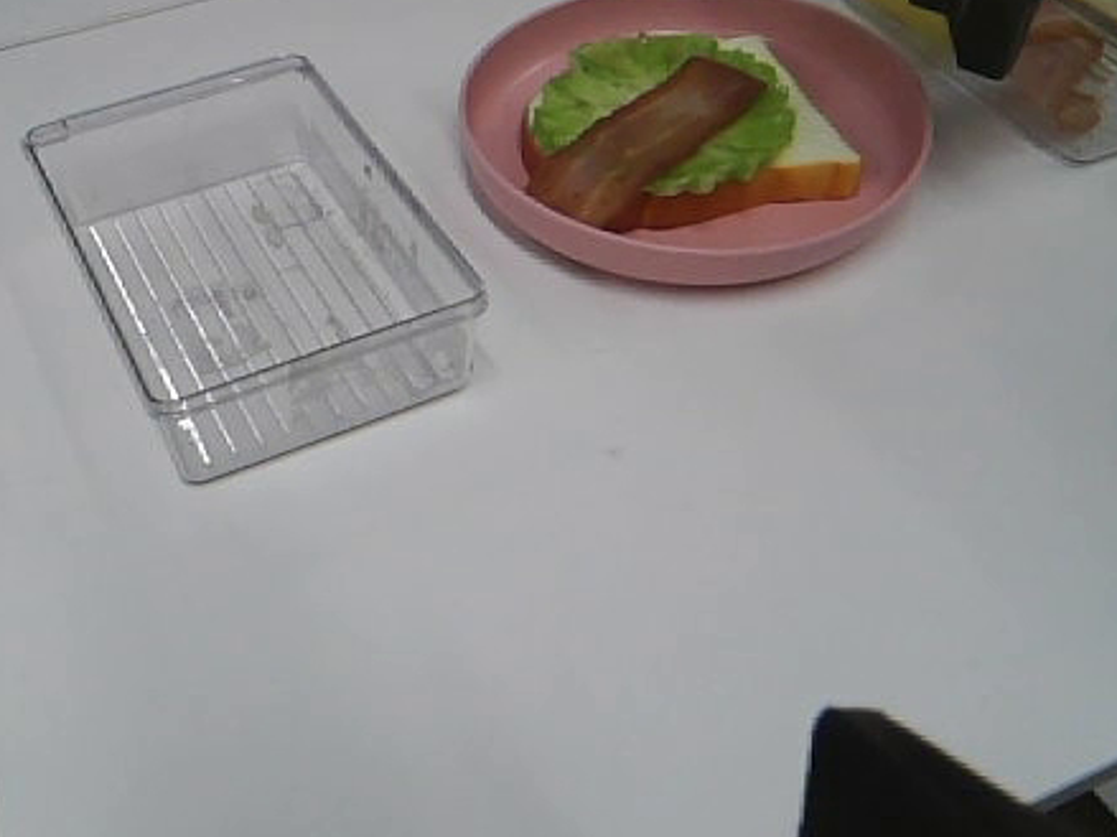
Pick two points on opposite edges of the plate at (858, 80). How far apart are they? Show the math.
Physical span ≈ 20.2 cm
Opposite edges: (464, 133), (929, 133)
Span in the image = 929 - 464 = 465 px
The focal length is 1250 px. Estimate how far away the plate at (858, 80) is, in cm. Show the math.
Depth = focal length · physical span / span in the image = 1250 · 20.2 / 465 = 54.3 cm
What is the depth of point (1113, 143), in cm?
57.6
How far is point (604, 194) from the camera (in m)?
0.533
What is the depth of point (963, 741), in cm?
38.7
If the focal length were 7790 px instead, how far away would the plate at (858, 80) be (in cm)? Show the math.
Depth = focal length · physical span / span in the image = 7790 · 20.2 / 465 = 338.4 cm
